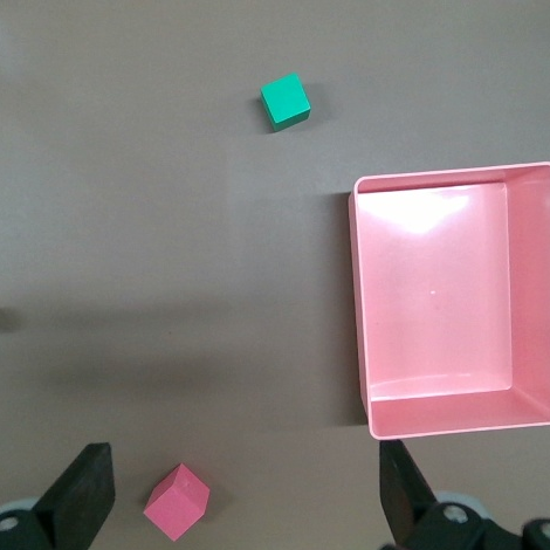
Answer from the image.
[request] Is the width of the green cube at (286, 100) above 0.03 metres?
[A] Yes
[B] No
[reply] [A] Yes
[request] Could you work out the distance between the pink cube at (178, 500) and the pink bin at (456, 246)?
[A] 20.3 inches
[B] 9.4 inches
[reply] [A] 20.3 inches
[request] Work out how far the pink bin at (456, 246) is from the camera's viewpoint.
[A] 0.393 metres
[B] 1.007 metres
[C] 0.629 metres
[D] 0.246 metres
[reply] [C] 0.629 metres
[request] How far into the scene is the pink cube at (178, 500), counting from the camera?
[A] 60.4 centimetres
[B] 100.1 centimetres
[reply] [A] 60.4 centimetres
